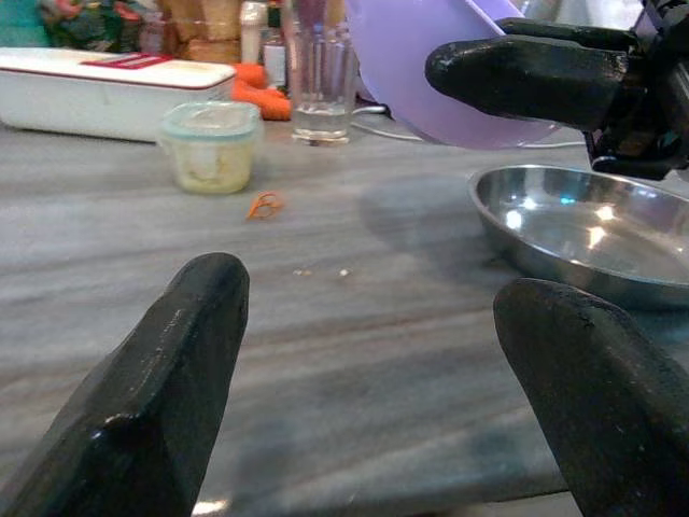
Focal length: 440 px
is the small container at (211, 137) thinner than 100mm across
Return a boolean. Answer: True
